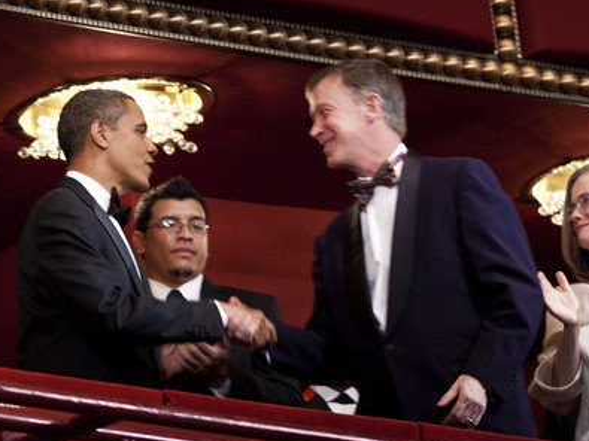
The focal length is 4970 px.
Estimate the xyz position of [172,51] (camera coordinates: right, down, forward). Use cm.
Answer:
(-32, -45, 1317)

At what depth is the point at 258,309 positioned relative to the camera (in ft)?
39.4

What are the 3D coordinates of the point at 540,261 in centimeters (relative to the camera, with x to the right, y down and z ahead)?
(83, 14, 1687)

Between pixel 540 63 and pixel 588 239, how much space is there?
2577 mm

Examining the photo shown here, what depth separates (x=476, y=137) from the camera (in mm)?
14582

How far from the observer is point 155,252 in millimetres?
12386

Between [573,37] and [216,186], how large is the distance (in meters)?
1.66

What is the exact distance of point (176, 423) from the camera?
8876 millimetres

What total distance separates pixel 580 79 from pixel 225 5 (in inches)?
54.5

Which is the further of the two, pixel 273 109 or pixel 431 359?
pixel 273 109

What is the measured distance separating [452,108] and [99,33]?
1.54 meters

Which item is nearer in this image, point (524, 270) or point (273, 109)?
point (524, 270)

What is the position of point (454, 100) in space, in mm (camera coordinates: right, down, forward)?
(447, -337, 13964)

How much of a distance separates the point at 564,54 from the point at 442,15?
463 millimetres

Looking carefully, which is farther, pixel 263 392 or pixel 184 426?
pixel 263 392

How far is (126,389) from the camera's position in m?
8.90

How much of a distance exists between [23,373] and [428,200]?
2.29m

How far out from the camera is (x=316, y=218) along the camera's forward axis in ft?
51.2

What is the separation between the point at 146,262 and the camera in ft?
40.8

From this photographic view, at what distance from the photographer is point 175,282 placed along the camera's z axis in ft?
40.4

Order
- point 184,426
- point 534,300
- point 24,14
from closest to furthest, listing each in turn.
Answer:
point 184,426 < point 534,300 < point 24,14

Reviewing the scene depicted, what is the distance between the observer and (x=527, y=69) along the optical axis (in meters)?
13.9

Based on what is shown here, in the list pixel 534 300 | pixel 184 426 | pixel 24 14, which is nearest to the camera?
pixel 184 426
